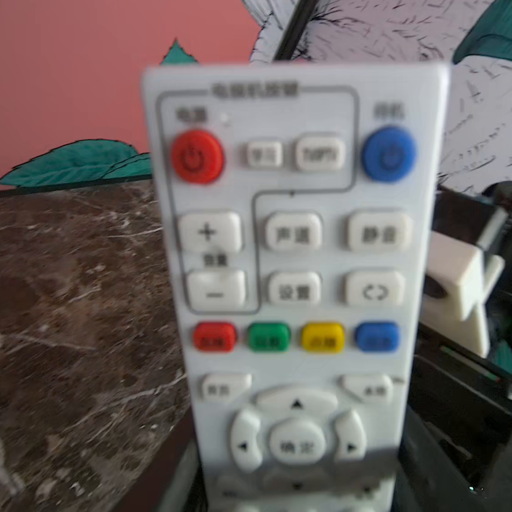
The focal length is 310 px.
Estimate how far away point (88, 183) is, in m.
0.585
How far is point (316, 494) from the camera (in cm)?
7.1
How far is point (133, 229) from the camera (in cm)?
55.0
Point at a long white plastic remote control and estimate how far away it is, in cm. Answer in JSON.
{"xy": [295, 154], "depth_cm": 4.9}
